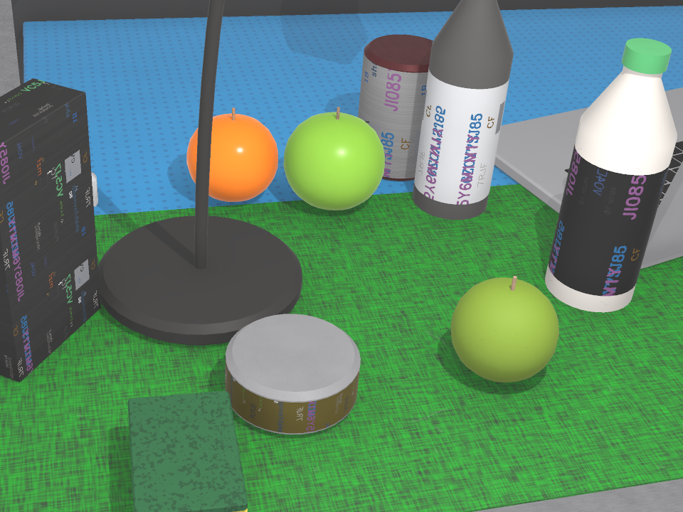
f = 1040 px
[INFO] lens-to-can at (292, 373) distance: 63.3 cm
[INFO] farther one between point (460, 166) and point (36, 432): Point (460, 166)
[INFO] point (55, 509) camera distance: 57.6 cm
